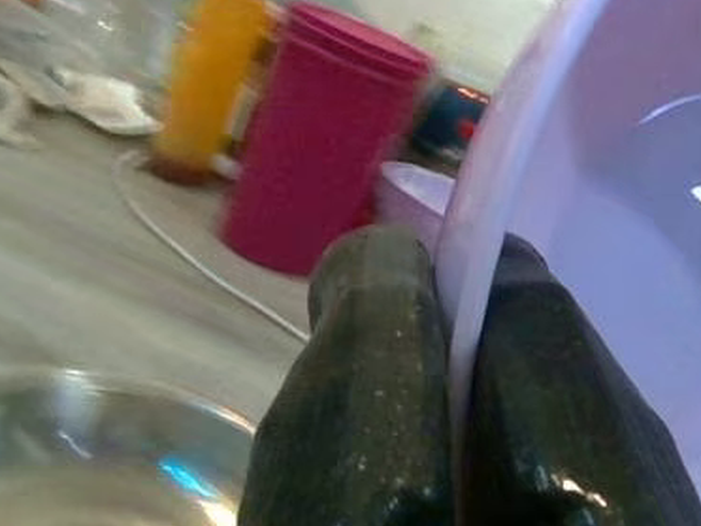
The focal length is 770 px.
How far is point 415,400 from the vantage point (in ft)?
0.200

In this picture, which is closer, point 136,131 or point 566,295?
point 566,295

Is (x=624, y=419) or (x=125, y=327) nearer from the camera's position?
(x=624, y=419)

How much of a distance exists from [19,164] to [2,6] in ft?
0.740

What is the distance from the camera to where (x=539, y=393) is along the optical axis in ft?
0.204

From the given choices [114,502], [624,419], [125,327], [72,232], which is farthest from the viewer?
[72,232]

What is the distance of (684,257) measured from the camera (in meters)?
0.128

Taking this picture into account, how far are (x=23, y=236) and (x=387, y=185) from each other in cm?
26.8

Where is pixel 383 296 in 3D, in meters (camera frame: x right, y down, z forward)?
(0.003, 0.003, 0.069)

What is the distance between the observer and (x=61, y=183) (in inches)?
19.27

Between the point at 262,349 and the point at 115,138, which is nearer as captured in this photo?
the point at 262,349

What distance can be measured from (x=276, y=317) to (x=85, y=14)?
49.4cm

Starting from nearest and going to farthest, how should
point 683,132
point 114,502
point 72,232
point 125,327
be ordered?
point 683,132 → point 114,502 → point 125,327 → point 72,232

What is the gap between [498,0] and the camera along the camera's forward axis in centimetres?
72.6

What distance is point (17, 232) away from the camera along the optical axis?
40.7 cm

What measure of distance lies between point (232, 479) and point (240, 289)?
206 mm

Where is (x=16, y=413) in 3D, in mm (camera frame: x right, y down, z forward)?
(-105, 47, 241)

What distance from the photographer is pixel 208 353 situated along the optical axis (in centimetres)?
37.4

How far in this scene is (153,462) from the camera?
0.256m

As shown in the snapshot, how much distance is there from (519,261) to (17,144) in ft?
1.683

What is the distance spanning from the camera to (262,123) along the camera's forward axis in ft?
1.578

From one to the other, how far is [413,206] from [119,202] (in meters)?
0.206

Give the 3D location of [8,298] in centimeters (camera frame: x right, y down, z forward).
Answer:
(-15.6, 1.6, 34.7)
